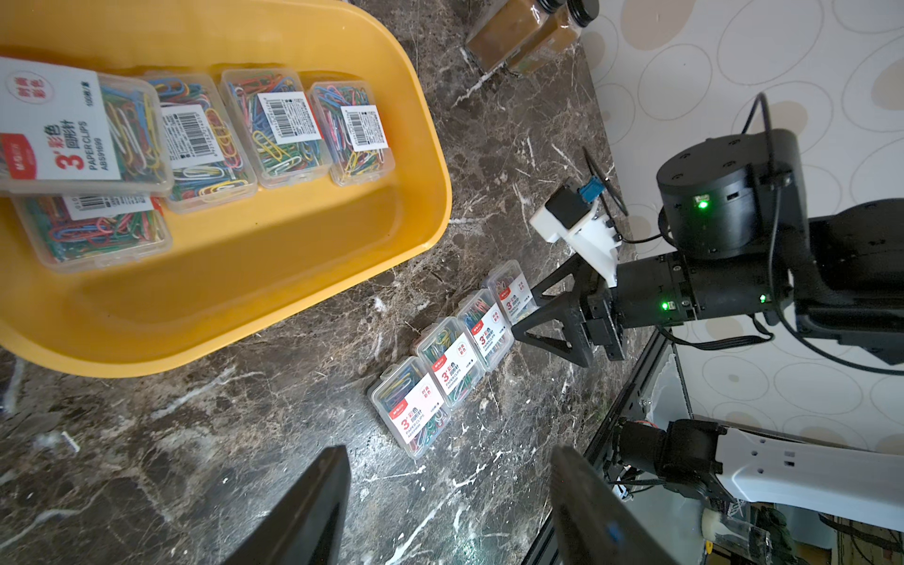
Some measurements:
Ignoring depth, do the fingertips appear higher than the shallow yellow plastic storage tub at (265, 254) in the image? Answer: No.
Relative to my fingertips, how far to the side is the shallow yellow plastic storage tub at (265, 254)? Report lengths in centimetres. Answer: 13.1 to the left
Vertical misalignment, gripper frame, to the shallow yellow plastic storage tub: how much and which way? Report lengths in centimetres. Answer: 0.3 up
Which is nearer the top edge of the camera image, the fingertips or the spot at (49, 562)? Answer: The fingertips.
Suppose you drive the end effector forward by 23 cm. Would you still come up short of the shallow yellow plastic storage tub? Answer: No.
